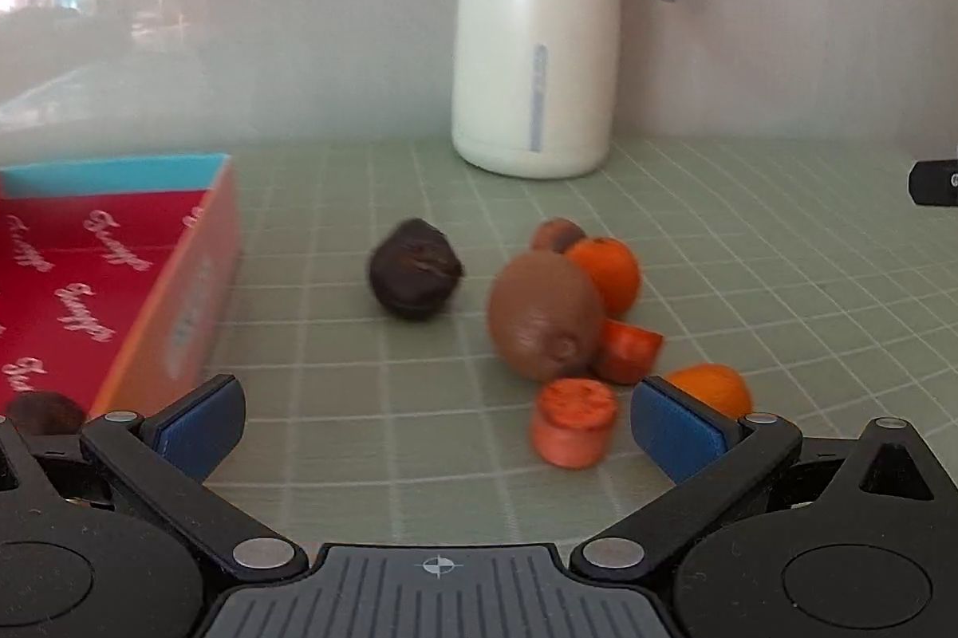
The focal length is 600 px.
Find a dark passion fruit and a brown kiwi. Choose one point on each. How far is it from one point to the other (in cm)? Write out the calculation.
Dark passion fruit: at (414, 279), depth ≈ 27.6 cm
Brown kiwi: at (546, 313), depth ≈ 22.1 cm
Gap in the image plane ≈ 5.2 cm
Depth gap = 27.6 - 22.1 = 5.5 cm
Distance = √(gap in the image plane² + depth gap²) = √(5.2² + 5.5²) = 7.6 cm
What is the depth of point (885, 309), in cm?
28.1
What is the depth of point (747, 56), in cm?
54.6
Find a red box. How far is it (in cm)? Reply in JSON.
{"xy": [41, 277], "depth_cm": 29.3}
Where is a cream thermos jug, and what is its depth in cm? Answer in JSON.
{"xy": [536, 22], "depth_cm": 39.1}
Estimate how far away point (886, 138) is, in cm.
60.4
